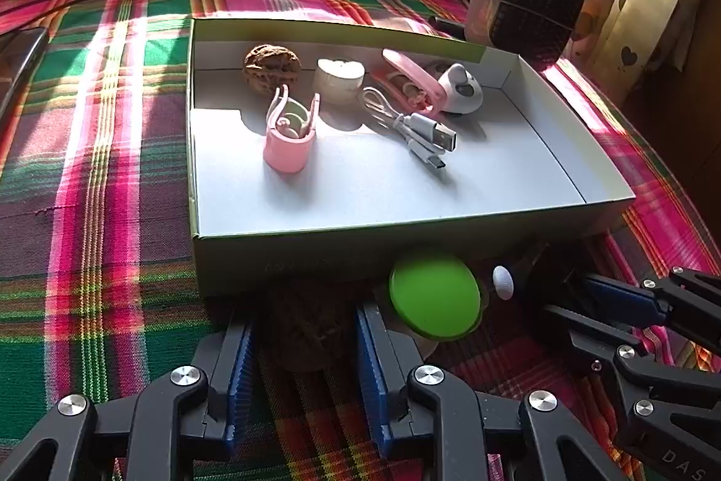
The round bright-green disc or the small cream heart-shaped tin: which one is farther away from the camera?
[A] the small cream heart-shaped tin [B] the round bright-green disc
A
How long would a straight line from the small cream heart-shaped tin located at [340, 80] to the dark brown wrinkled walnut located at [306, 330] be?
[A] 66 cm [B] 30 cm [C] 14 cm [D] 145 cm
C
is the small cream heart-shaped tin over 6 cm wide
[A] No [B] Yes
A
